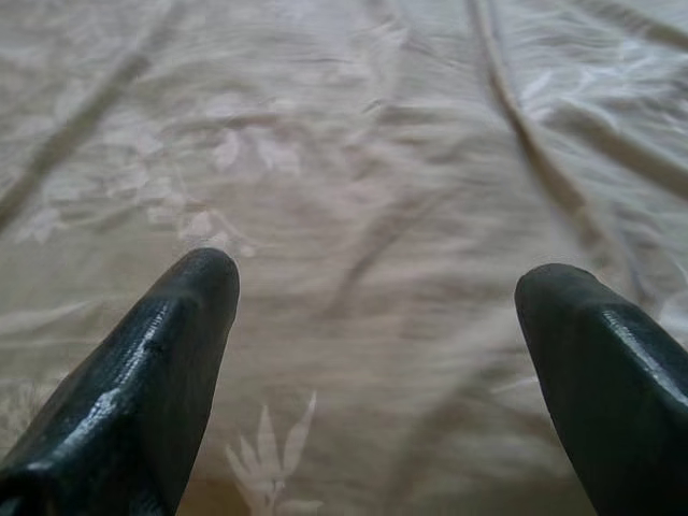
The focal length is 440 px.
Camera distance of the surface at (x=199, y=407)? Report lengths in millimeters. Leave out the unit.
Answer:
79
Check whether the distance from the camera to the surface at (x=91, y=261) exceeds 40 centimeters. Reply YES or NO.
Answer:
NO
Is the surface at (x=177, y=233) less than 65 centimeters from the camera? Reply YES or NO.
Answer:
YES
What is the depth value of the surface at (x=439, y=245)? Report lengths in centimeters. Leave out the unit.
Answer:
27.5
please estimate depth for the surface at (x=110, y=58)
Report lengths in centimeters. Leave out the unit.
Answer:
38.6
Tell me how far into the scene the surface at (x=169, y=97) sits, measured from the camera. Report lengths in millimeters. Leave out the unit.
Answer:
359
